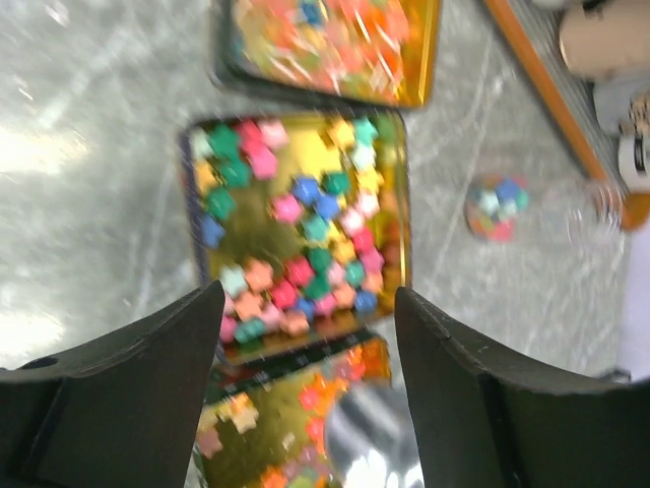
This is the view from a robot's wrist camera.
Input: what is distance of the spot at pixel (248, 249) to the camera
In inches, please.
Output: Approx. 12.3 inches.
Input: Where along the depth axis is the spot at pixel (443, 141), counting from the camera? In inches, please.
Output: Approx. 16.2 inches.
Input: What's the z-distance of the spot at pixel (207, 227) from the camera? In inches, please.
Output: Approx. 11.2 inches.
Input: Is the spot at pixel (183, 395) or is the spot at pixel (412, 220) the farther one from the camera?
Output: The spot at pixel (412, 220).
Input: From the camera, how far is the spot at pixel (372, 100)? In inches, please.
Output: Approx. 11.8 inches.
